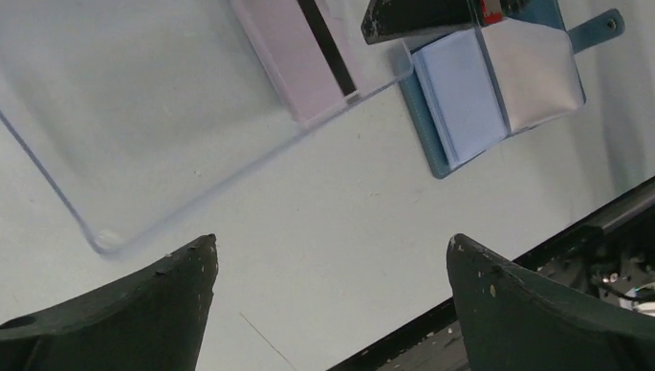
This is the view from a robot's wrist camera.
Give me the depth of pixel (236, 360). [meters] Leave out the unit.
0.280

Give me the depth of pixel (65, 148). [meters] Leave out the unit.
0.233

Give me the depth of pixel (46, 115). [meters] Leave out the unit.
0.228

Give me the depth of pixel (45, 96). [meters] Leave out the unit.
0.228

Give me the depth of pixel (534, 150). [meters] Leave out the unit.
0.382

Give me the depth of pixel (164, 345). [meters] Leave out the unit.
0.104

